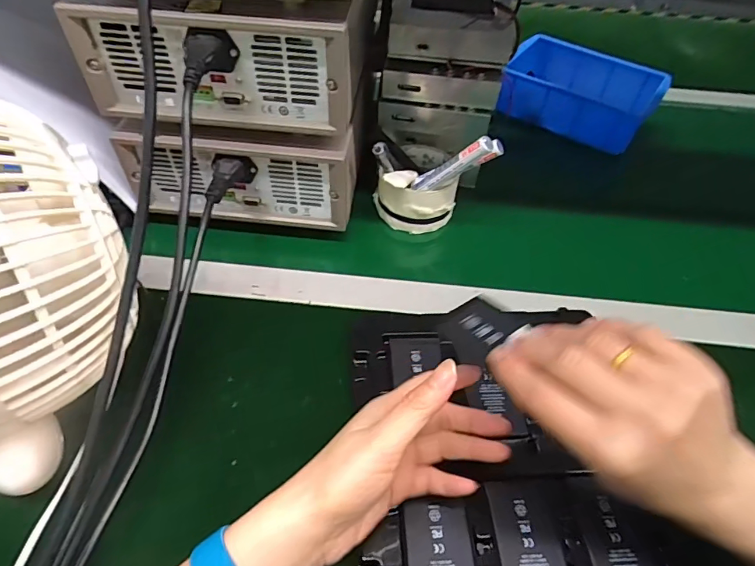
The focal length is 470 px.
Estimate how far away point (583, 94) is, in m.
0.619
